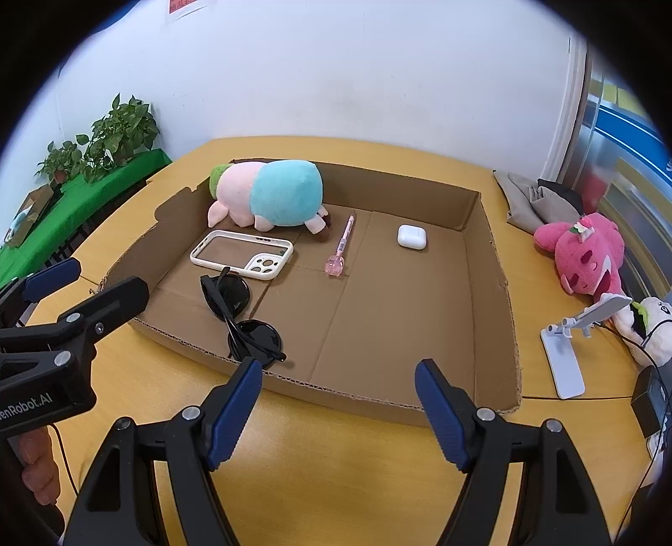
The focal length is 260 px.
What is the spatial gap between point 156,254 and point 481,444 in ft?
1.292

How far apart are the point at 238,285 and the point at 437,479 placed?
29.4cm

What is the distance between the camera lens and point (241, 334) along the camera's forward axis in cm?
24.4

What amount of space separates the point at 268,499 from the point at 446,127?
37.90 inches

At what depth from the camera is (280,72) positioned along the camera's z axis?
627 millimetres

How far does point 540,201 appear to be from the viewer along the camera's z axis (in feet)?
1.437

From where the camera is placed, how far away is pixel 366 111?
695mm

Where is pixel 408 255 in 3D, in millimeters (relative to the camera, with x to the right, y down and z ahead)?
(101, -51, 361)

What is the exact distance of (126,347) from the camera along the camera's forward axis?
0.797 feet

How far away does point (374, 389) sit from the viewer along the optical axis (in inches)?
9.15

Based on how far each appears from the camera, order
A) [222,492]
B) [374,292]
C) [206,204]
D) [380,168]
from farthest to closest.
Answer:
1. [380,168]
2. [206,204]
3. [374,292]
4. [222,492]

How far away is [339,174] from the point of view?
395mm

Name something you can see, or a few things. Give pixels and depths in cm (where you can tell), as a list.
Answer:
- white phone case (242,254): 34.6 cm
- shallow cardboard box (487,269): 27.5 cm
- pink plush (588,256)
- white earbud case (412,237): 36.1 cm
- pink pen (342,248): 35.2 cm
- white phone stand (567,353)

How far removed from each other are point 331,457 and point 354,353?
0.108 m

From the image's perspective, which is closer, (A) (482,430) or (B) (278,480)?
(A) (482,430)

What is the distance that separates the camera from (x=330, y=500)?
16.4 cm

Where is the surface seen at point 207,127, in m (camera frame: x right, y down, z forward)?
(-0.541, -0.678, 0.812)
